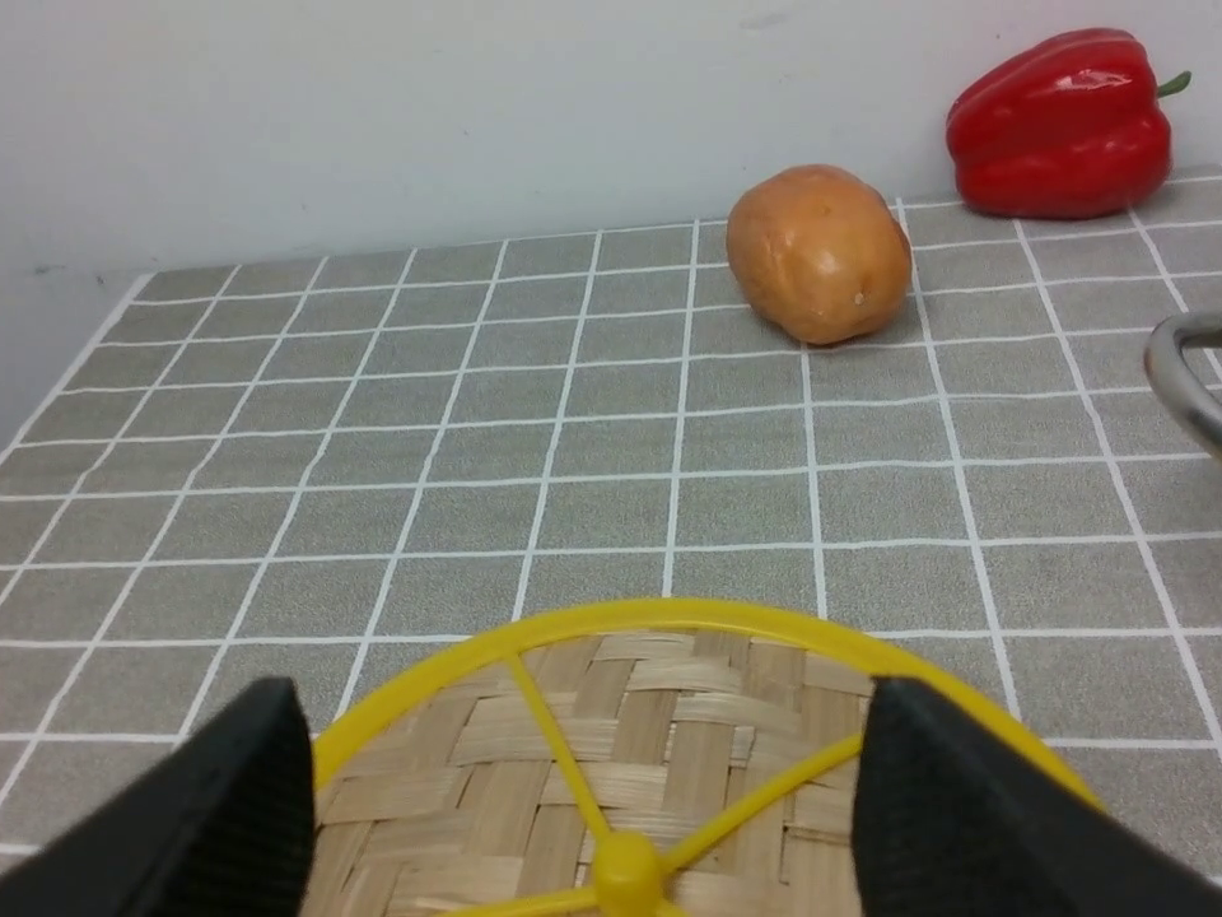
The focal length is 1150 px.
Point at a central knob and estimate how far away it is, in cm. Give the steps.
Position in the image: (625, 870)
Endpoints: (592, 874), (662, 874)
Apparent span = 662 - 592 = 70 px
Actual span ≈ 1.4 cm
Depth = focal length * actual span / apparent span = 1150 * 1.4 / 70 = 23.0 cm
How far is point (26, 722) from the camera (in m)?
0.374
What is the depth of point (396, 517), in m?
0.430
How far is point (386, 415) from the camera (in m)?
0.490
